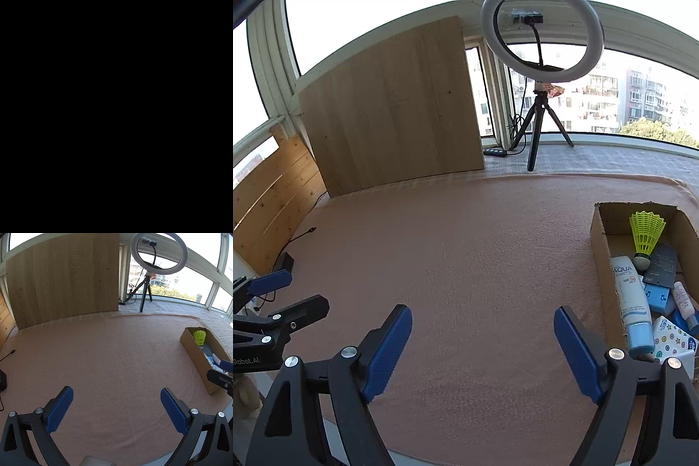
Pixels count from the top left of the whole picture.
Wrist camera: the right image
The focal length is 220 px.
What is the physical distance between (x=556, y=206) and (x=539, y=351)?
259 millimetres

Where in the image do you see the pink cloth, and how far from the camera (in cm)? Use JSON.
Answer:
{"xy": [474, 251], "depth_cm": 35.1}

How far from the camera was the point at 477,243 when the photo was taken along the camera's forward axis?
362 millimetres

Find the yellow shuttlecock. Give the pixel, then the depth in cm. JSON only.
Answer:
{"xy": [646, 233], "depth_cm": 22.9}

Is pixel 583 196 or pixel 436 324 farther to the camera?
pixel 583 196

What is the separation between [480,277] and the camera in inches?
12.35

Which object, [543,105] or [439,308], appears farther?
[543,105]

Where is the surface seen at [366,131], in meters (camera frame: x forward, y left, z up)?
(0.524, 0.279, 0.282)

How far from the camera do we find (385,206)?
519 millimetres

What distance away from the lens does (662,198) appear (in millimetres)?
334

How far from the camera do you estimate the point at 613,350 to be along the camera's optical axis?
2.48 inches

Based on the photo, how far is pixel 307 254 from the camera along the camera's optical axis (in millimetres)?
474

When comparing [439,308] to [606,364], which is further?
[439,308]

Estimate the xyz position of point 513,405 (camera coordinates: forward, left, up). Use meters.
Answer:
(0.180, -0.048, -0.185)

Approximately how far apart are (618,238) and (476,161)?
14.48 inches

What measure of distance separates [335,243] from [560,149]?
2.066ft

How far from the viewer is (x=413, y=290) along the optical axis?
0.32 metres

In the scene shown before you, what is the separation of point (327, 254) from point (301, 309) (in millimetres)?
389

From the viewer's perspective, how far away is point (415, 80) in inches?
16.83
